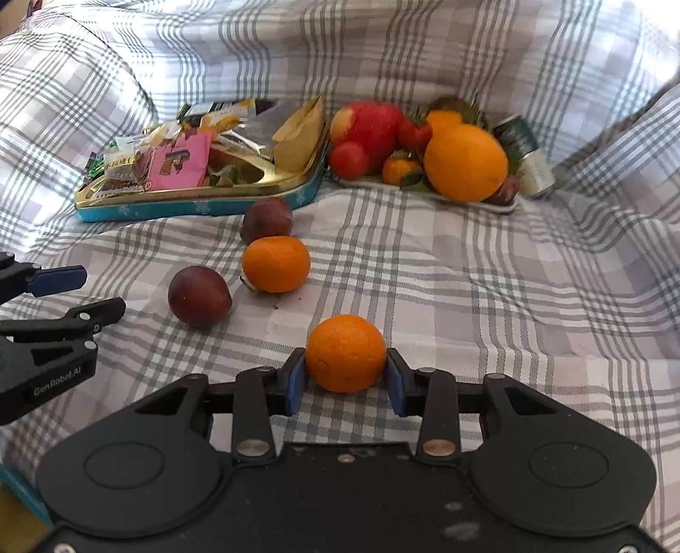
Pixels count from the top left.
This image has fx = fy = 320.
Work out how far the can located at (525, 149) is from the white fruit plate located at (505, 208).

around 105 mm

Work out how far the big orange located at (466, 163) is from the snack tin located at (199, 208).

around 223 mm

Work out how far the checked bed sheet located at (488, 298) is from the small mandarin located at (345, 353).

around 119 mm

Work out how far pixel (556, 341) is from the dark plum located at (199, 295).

around 220 mm

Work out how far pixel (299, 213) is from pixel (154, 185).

around 153 mm

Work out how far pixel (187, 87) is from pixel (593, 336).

around 553 mm

